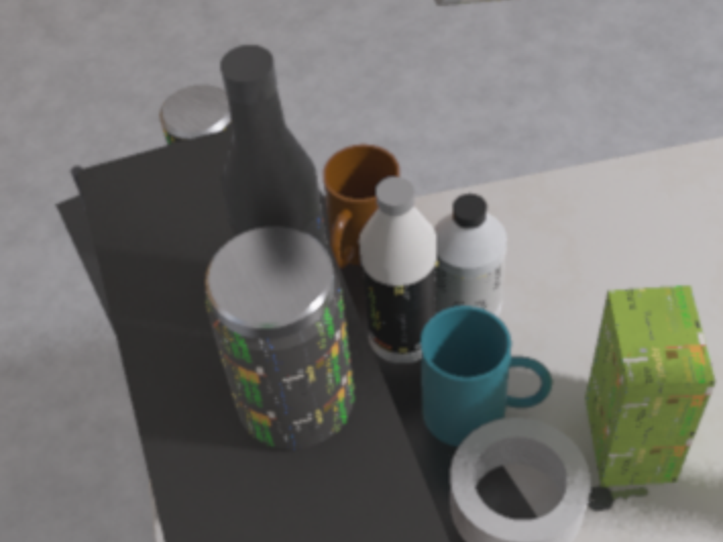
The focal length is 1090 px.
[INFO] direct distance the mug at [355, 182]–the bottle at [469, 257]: 18.8 cm
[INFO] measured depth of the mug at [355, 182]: 108.7 cm
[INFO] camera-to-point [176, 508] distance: 69.4 cm
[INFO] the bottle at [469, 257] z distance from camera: 94.6 cm
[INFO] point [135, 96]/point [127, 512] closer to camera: Point [127, 512]
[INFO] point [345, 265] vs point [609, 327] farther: Point [345, 265]
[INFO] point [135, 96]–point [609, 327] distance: 198.5 cm
